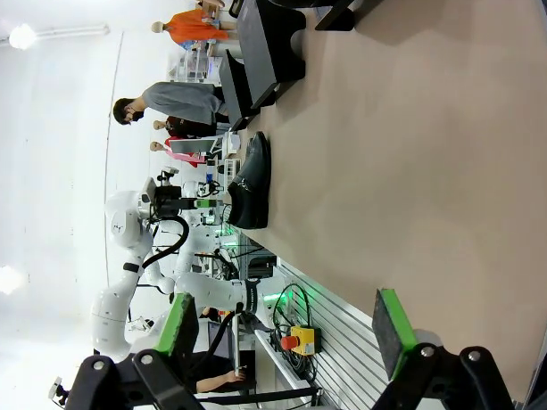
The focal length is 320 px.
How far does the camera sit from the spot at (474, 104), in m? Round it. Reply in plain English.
Measured from the camera, the spot at (474, 104) is 0.23 m away.
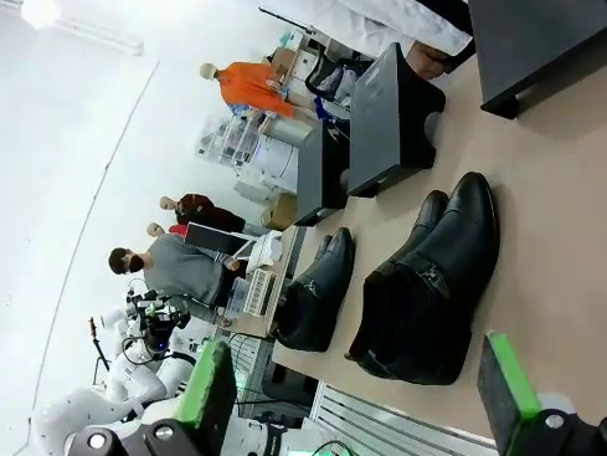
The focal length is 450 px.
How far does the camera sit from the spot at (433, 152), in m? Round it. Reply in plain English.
Measured from the camera, the spot at (433, 152) is 0.74 m away.
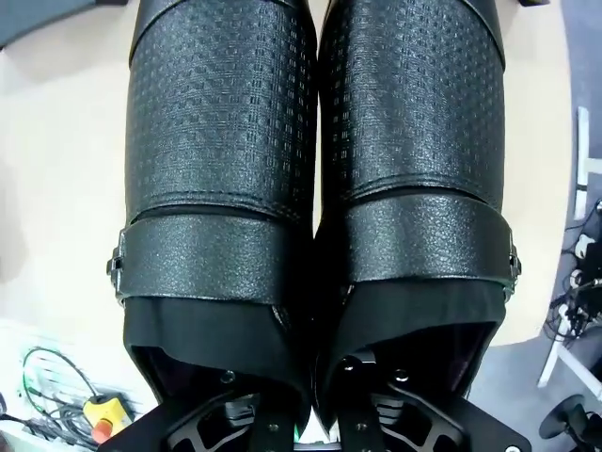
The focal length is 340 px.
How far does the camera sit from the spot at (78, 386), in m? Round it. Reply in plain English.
Measured from the camera, the spot at (78, 386) is 0.56 m away.
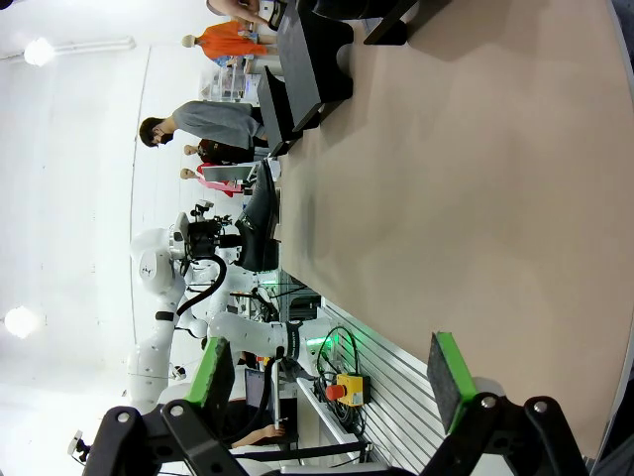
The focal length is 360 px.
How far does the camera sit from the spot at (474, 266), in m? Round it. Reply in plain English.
Measured from the camera, the spot at (474, 266) is 0.31 m away.
